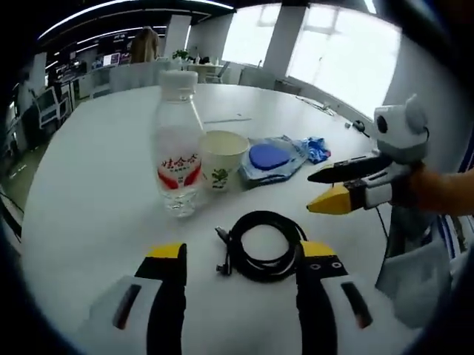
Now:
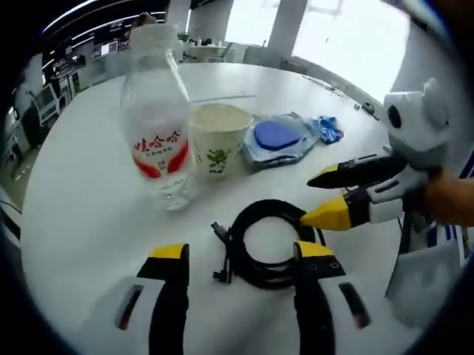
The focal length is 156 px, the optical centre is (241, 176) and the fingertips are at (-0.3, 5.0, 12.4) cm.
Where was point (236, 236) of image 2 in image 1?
[235, 238]
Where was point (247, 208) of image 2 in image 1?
[244, 217]
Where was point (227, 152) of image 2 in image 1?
[228, 171]
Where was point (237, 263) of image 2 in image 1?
[235, 260]
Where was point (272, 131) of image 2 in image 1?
[265, 153]
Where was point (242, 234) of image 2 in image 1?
[240, 237]
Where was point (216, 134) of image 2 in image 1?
[220, 156]
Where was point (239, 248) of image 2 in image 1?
[238, 247]
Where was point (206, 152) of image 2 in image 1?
[211, 171]
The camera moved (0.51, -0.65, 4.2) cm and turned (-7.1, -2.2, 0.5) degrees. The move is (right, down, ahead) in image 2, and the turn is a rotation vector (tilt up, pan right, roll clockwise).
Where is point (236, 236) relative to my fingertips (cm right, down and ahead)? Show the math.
Match in image 1: (235, 238)
Lens distortion: small
Without the rotation = (235, 238) rotated by (7.1, 2.2, -0.5) degrees = (242, 217)
Disparity in y = 217 − 236 = -19 px
Pixels from centre = 217 − 176 = 41 px
Depth = (focal length × move down − pixels from centre × move ahead) ÷ disparity = (156 × (-0.65) − 41 × 4.2) ÷ (-19) = (-101.4 − 172.2) ÷ (-19) = -273.6 ÷ (-19) = 14.4 cm
Right of the camera ≈ -0.5 cm
Down from the camera ≈ 5.9 cm
From the fingertips = (right, down, depth) − fingertips = (-0.5, 5.9, 14.4) − (-0.3, 5.0, 12.4) = (-0.2, 0.9, 2.0) cm
Is that point where the fingertips would close? no
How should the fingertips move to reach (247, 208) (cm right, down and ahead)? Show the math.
Match in image 1: (244, 217)
Lens distortion: small
Without the rotation = (244, 217) rotated by (7.1, 2.2, -0.5) degrees = (250, 197)
Disparity in y = 197 − 208 = -11 px
Pixels from centre = 197 − 176 = 21 px
Depth = (focal length × move down − pixels from centre × move ahead) ÷ disparity = (156 × (-0.65) − 21 × 4.2) ÷ (-11) = (-101.4 − 88.2) ÷ (-11) = -189.6 ÷ (-11) = 17.2 cm
Right of the camera ≈ 0.7 cm
Down from the camera ≈ 3.7 cm
From the fingertips = (right, down, depth) − fingertips = (0.7, 3.7, 17.2) − (-0.3, 5.0, 12.4) = (1.0, -1.3, 4.8) cm
Is that point where the fingertips would close? no
